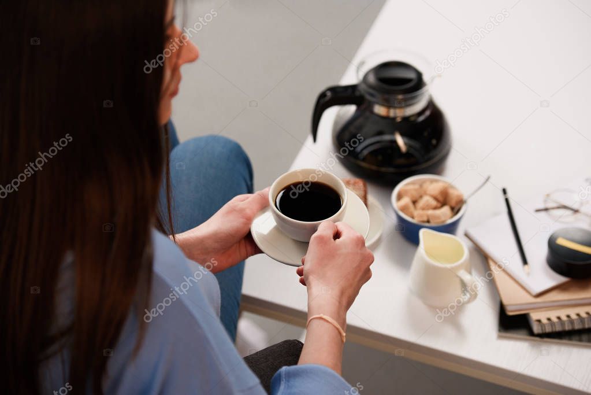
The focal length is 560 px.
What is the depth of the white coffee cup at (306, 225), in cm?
84.2
